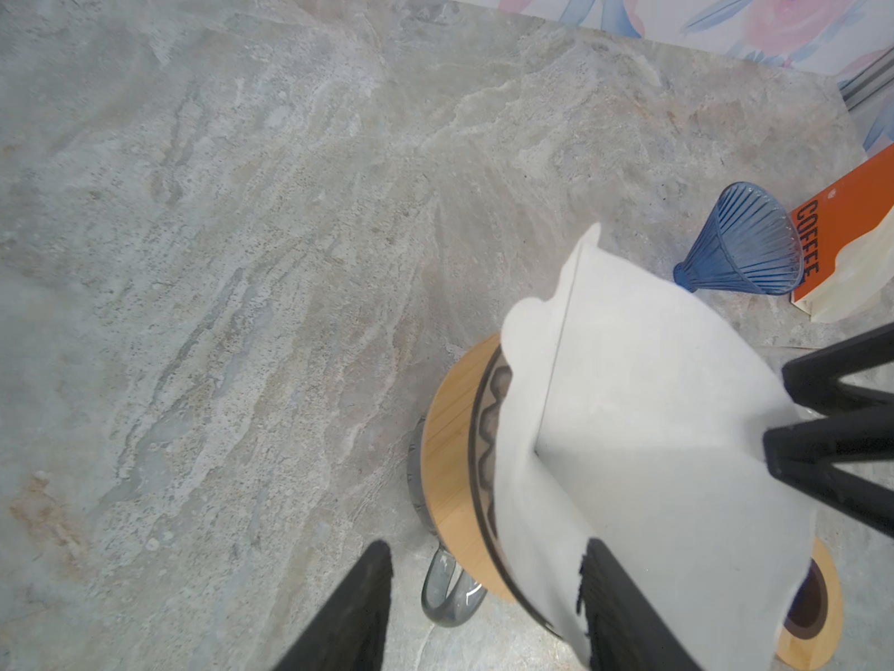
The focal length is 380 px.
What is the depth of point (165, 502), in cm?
21.5
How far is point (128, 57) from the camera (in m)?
0.269
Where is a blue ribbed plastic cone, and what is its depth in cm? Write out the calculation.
Position in the image: (755, 220)
Edges: (727, 290), (781, 205)
Apparent size = sqrt((781 - 727)^2 + (290 - 205)^2) = 101 px
True size: about 9.2 cm
Depth = focal length * true size / apparent size = 380 * 9.2 / 101 = 34.6 cm
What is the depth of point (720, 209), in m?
0.327
